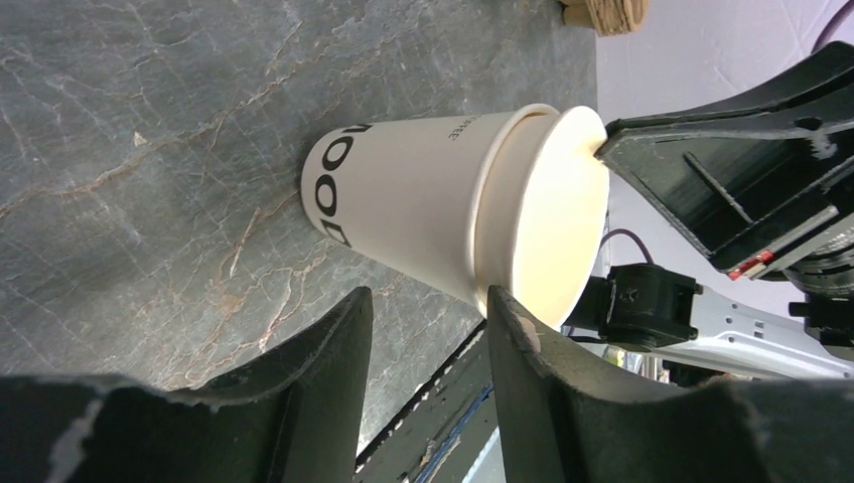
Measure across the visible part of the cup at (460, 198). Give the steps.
True size ≈ 14.6 cm
Endpoints: (303, 172), (603, 223)
Size in the image = √((603 − 303)² + (223 − 172)²) = 304 px
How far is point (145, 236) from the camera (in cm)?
16.6
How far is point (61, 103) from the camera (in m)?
0.143
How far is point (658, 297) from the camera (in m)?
0.428
